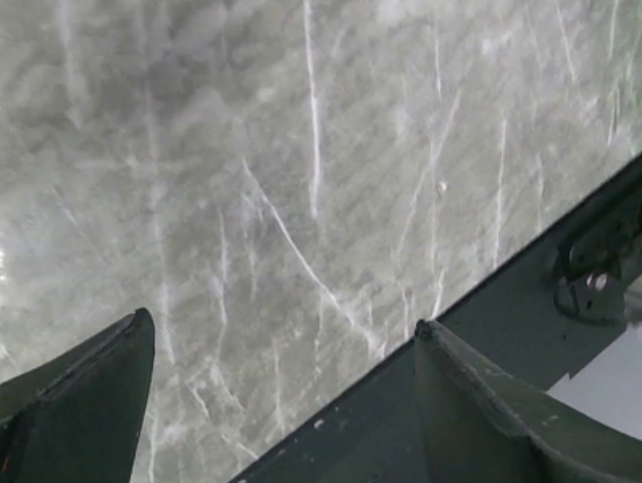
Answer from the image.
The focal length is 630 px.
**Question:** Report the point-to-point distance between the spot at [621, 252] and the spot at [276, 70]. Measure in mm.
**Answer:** 289 millimetres.

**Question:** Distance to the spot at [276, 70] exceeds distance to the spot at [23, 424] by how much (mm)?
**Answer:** 200 millimetres.

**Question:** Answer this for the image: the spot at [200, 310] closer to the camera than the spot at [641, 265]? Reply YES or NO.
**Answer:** YES.

